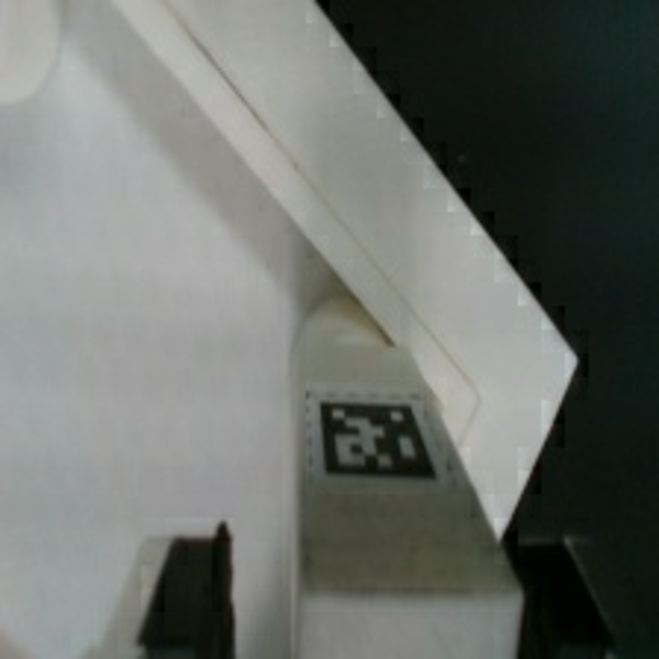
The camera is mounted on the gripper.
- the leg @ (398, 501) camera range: 76 millimeters
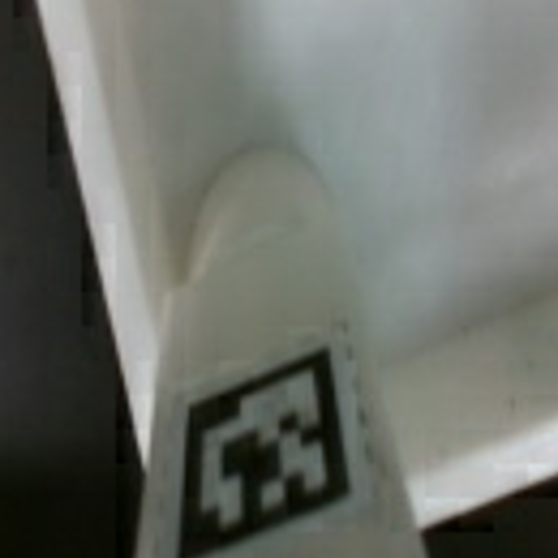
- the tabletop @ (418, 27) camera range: 137 millimeters
